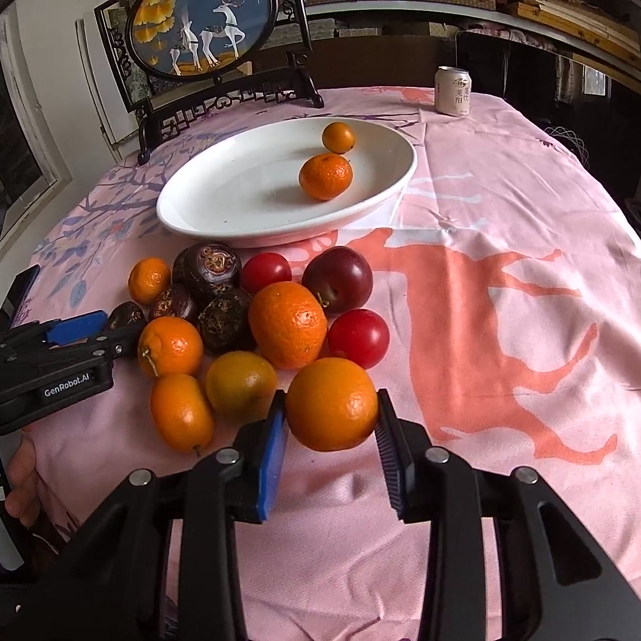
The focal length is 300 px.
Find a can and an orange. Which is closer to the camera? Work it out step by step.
Can: at (453, 91), depth ~ 36.8 cm
Orange: at (332, 404), depth ~ 10.1 cm
Comparison: 10.1 < 36.8
Closer to the camera: orange
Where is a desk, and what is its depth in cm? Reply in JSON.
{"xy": [535, 345], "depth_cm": 15.0}
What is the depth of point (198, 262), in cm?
18.3
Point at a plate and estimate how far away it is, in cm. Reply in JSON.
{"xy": [387, 163], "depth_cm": 26.4}
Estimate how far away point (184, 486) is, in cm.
6.6
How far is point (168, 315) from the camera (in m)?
0.176
